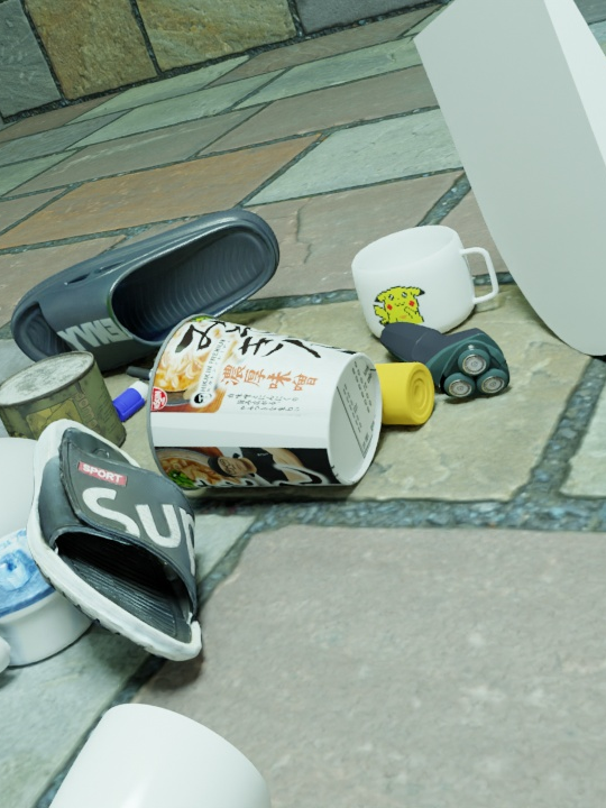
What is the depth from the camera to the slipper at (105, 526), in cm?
63.8
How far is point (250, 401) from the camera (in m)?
0.630
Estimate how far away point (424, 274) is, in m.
0.815
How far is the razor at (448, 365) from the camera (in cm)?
76.5
